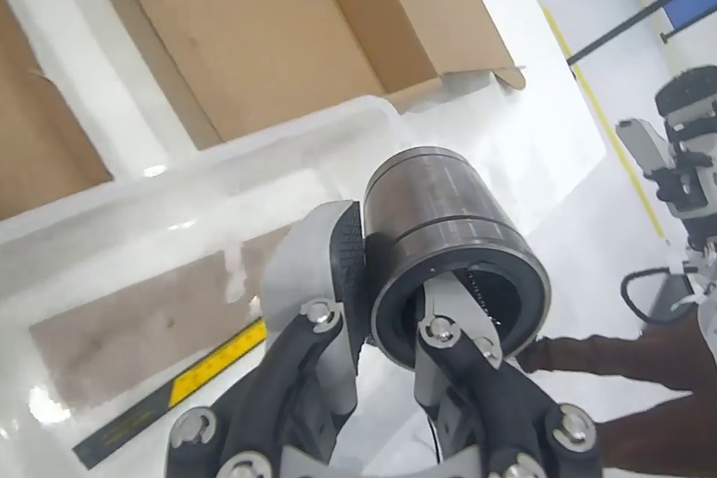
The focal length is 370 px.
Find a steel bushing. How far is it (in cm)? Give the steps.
Position in the image: (434, 227)
Opposite edges: (366, 265), (525, 241)
Size in pixels = √((525 - 366)² + (265 - 241)²) = 161 px
True size ≈ 5.0 cm
Distance = focal length · true size / size in pixels = 370 · 5.0 / 161 = 11.5 cm
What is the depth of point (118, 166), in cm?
24.4
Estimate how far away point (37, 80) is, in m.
0.225
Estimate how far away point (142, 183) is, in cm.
16.8
